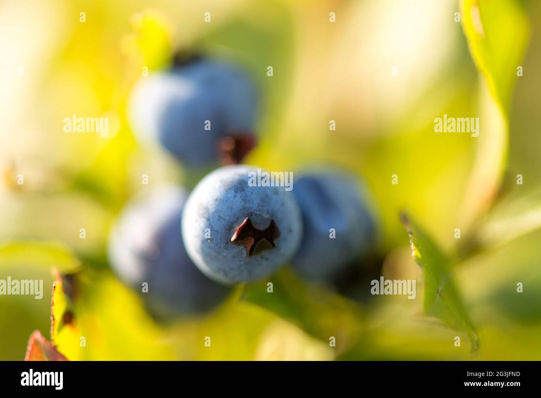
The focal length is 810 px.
### Roughly how long would you say the blueberry near (160, 256) is, in mm?
Approximately 11 millimeters.

